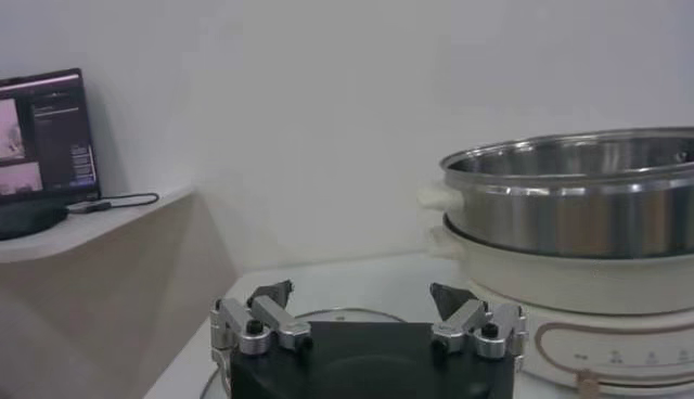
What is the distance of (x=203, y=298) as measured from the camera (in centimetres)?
80.0

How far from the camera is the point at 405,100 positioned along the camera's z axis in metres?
0.681

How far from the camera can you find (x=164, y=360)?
0.846 metres

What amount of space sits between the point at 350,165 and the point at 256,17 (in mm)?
325

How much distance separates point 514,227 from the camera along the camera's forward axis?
1.090 feet

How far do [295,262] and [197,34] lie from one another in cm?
48.8

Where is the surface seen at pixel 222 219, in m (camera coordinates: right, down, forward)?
(-0.265, 0.039, 0.751)

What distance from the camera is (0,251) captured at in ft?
1.332

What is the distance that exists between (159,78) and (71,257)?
0.450m

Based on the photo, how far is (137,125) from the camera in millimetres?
712

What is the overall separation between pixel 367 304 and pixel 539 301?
0.292m

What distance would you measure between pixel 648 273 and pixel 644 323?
0.050 metres

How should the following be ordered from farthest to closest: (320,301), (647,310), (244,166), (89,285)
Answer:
(89,285)
(244,166)
(320,301)
(647,310)

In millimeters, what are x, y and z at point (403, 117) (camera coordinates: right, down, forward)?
(107, -161, 689)

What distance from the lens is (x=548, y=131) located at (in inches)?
26.75

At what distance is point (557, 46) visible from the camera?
645mm

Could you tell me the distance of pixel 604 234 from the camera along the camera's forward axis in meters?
0.294

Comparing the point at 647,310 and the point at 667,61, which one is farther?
the point at 667,61

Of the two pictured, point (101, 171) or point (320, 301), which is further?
point (101, 171)

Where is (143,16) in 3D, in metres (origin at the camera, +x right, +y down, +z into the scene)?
(-0.386, -0.346, 0.664)

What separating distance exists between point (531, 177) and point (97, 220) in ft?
1.808

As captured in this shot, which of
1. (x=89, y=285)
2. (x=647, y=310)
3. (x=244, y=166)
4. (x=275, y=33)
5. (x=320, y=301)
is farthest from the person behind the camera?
(x=89, y=285)

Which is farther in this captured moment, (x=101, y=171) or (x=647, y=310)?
(x=101, y=171)
